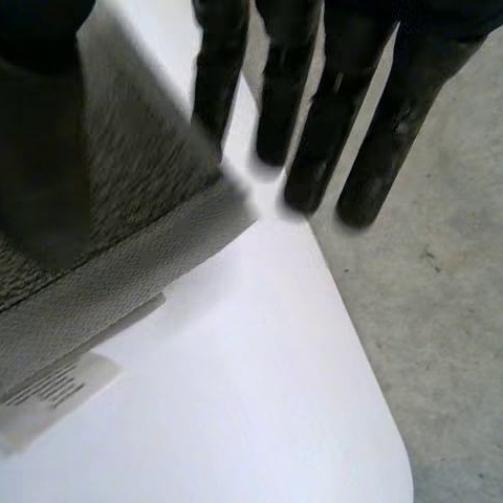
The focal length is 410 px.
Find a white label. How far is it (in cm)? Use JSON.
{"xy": [45, 392], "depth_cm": 15.1}
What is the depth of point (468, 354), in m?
0.441
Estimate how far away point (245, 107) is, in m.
0.465
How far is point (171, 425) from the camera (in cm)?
19.3
